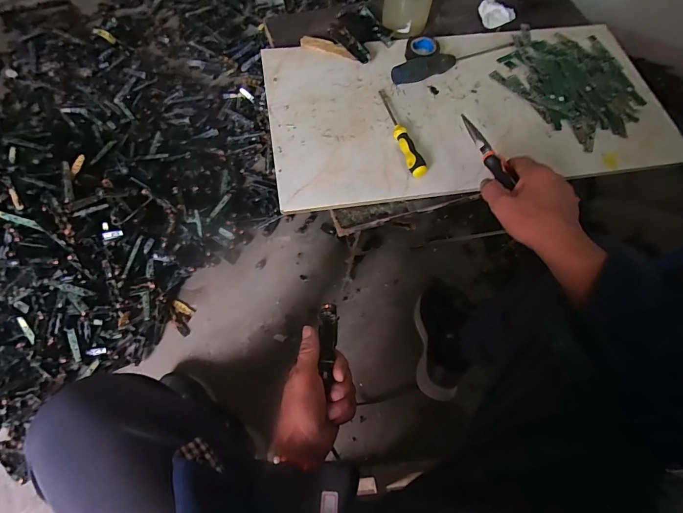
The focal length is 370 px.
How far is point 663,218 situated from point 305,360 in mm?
900

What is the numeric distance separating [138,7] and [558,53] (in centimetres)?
123.6

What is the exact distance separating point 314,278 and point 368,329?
6.93 inches

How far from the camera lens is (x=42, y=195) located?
73.1 cm

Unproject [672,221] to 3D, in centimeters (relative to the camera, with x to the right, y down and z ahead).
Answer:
(73.2, -7.7, 80.9)

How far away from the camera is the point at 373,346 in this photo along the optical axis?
32.43 inches

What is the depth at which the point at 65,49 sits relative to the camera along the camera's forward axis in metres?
1.04

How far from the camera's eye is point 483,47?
58.2cm

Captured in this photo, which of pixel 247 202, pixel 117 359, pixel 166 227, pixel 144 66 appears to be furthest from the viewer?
pixel 144 66

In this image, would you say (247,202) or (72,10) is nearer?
(247,202)

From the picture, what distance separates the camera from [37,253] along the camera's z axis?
70.4 cm

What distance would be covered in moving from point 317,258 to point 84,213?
0.50m

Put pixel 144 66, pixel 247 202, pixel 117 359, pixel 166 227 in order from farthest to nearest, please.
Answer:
pixel 144 66 → pixel 247 202 → pixel 166 227 → pixel 117 359

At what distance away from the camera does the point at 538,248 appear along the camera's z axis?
1.208 ft

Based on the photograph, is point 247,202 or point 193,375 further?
point 247,202

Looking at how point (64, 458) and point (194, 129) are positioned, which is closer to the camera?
point (64, 458)

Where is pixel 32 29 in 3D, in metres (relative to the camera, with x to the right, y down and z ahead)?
(-0.892, -0.655, 1.057)

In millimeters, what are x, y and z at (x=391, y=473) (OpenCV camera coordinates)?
(95, 415, 702)

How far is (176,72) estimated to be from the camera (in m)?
1.07

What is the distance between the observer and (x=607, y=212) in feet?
2.92

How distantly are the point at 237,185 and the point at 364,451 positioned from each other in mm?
695

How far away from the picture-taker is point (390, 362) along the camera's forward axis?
2.638ft

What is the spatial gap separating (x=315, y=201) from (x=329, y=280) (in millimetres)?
445
